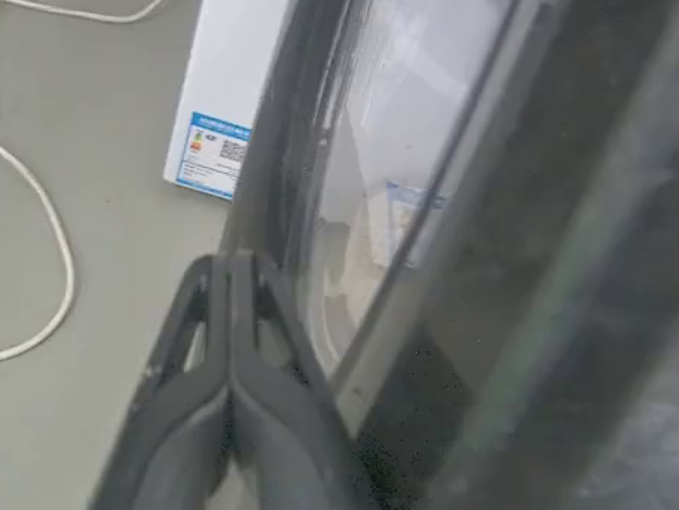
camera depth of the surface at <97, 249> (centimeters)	72.9
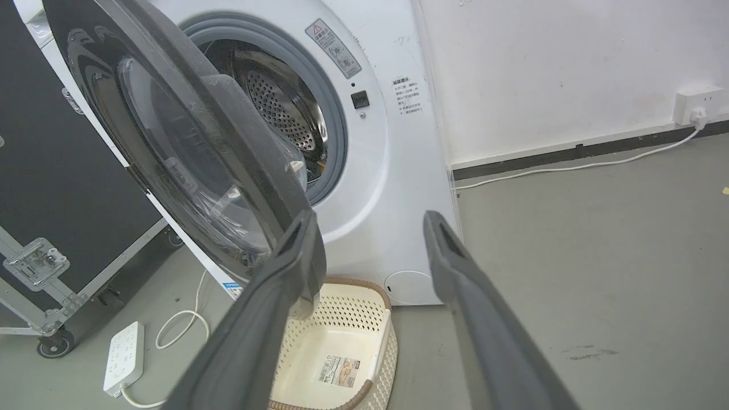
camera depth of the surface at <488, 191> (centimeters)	90.8
